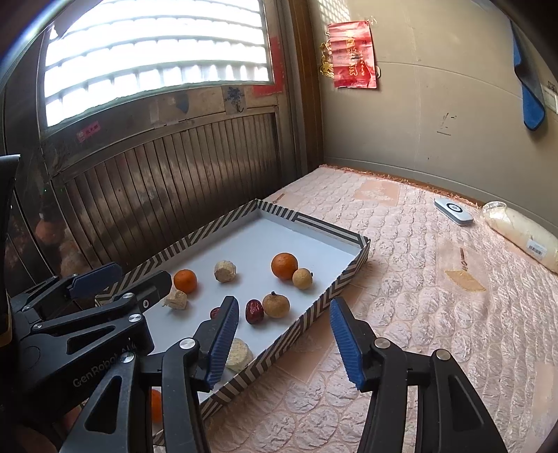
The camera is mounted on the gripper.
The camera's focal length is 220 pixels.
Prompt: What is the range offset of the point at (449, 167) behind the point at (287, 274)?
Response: about 0.271 m

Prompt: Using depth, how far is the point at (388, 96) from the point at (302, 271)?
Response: about 0.700 m

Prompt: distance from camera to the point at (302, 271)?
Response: about 0.245 m

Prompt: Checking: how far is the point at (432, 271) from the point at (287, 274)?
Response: about 0.206 m

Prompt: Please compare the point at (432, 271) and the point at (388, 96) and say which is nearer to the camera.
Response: the point at (432, 271)

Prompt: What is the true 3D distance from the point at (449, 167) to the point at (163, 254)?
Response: about 0.842 m

